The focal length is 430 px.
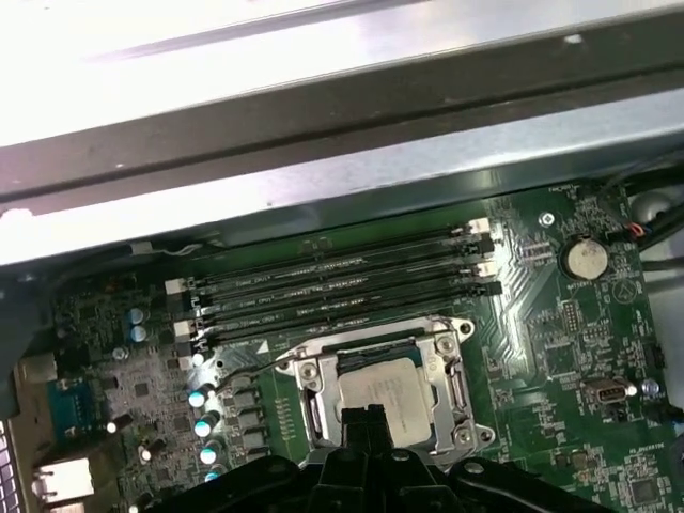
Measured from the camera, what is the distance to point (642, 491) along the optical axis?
215mm

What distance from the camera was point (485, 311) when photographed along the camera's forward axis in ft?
0.71

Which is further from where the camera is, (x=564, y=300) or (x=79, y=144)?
(x=564, y=300)

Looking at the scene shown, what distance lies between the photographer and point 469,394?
21.5 cm

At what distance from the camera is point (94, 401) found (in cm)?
21.6

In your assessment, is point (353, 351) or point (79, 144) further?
point (353, 351)

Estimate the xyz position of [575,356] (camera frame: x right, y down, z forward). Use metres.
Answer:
(0.121, 0.049, 0.216)

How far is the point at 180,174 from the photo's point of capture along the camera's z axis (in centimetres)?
6.8

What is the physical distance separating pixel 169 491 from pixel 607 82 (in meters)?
0.25

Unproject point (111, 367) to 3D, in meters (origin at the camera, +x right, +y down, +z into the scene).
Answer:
(-0.118, 0.055, 0.217)

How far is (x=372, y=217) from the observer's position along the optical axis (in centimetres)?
21.0

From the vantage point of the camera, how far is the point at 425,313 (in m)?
0.21

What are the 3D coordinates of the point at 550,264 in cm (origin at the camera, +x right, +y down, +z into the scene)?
(10.8, 0.2, 21.6)

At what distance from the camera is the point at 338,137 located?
68mm

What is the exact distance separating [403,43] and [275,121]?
211mm

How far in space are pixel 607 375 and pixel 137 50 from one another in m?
0.31

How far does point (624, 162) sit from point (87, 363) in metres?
0.28

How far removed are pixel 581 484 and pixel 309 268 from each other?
7.01 inches

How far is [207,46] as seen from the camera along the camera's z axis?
243 mm

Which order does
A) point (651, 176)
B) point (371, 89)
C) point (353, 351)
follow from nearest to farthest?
1. point (371, 89)
2. point (353, 351)
3. point (651, 176)

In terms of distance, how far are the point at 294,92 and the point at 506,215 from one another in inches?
6.92

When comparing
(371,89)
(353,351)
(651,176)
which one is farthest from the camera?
(651,176)

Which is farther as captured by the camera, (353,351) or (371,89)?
(353,351)
